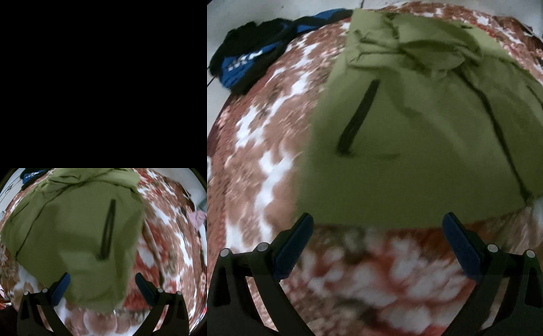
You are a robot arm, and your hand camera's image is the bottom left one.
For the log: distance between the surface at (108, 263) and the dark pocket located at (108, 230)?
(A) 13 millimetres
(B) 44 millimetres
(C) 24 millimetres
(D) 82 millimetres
(D) 82 millimetres
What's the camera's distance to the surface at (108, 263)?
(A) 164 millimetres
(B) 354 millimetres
(A) 164 millimetres
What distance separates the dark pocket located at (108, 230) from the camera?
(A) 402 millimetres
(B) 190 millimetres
(B) 190 millimetres
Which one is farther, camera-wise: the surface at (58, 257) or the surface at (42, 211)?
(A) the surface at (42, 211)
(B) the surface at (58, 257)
(A) the surface at (42, 211)
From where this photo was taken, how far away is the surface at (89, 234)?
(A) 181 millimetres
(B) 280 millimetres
(A) 181 millimetres
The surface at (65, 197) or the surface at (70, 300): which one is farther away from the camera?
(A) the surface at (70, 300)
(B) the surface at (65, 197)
(B) the surface at (65, 197)
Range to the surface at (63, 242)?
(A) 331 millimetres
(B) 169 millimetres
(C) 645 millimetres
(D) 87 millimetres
(B) 169 millimetres
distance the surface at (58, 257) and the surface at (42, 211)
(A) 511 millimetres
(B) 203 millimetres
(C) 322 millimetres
(B) 203 millimetres
